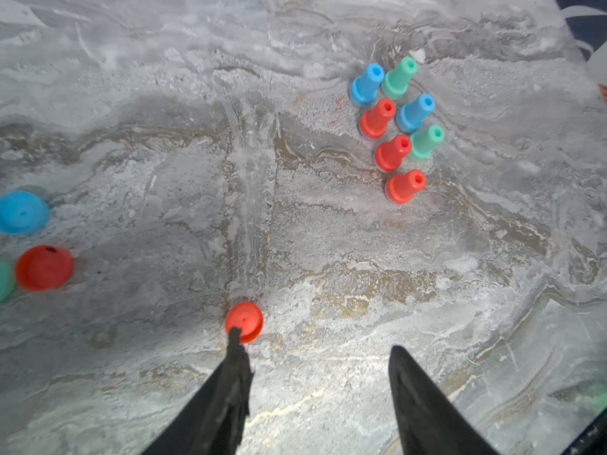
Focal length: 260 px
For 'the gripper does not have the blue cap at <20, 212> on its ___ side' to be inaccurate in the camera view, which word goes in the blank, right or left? left
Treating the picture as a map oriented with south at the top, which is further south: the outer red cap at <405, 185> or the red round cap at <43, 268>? the outer red cap
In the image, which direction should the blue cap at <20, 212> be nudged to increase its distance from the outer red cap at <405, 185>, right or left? left
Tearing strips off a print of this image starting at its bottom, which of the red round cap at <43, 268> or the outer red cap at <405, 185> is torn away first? the red round cap
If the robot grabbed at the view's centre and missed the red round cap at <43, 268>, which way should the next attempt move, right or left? left
